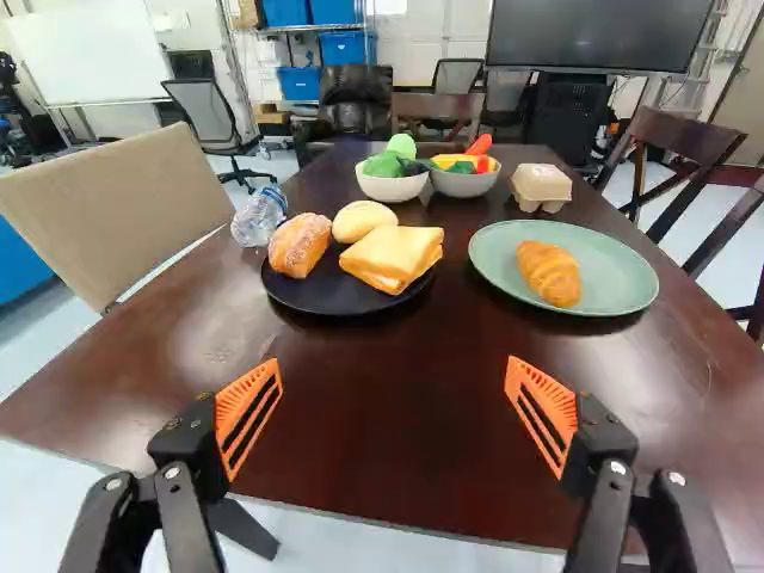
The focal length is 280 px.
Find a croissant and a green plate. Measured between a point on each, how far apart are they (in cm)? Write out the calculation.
Croissant: pixel (549, 273), depth ≈ 36.2 cm
Green plate: pixel (496, 257), depth ≈ 43.7 cm
Offset in the image plane ≈ 5.2 cm
Depth offset = 43.7 - 36.2 = 7.5 cm
Total distance = √(offset in the image plane² + depth offset²) = √(5.2² + 7.5²) = 9.1 cm
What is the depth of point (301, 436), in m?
0.236
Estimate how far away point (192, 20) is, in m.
3.058
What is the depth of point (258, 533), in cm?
59.7
